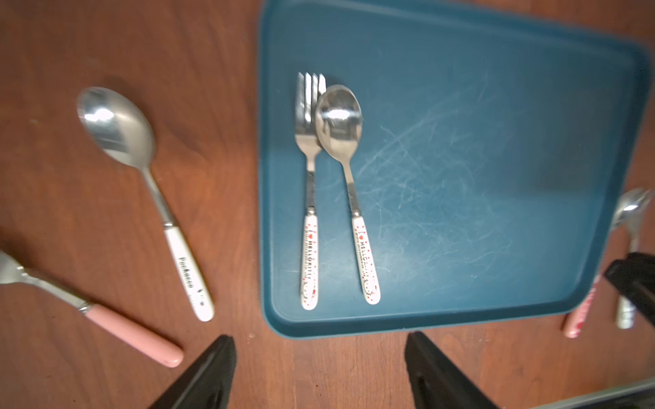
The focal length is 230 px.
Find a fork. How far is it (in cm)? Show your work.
Position in the image: (310, 88)
Edge pixels: (302, 306), (311, 75)
Size in the image = √((311 − 302)² + (306 − 75)²) = 231 px
Actual size ≈ 17.8 cm
Distance from the camera = focal length × actual size / size in the image = 230 × 17.8 / 231 = 17.7 cm
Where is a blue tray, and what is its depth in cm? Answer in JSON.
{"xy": [503, 103], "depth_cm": 21.0}
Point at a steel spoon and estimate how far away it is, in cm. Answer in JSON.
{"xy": [117, 125], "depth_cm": 14.6}
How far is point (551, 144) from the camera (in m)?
0.23
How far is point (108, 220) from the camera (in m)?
0.17
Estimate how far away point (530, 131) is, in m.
0.22
